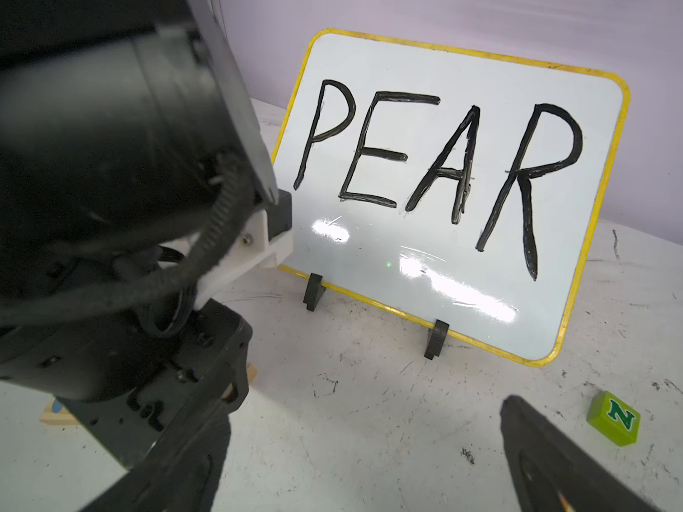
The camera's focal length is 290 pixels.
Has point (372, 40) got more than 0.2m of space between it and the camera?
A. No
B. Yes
B. Yes
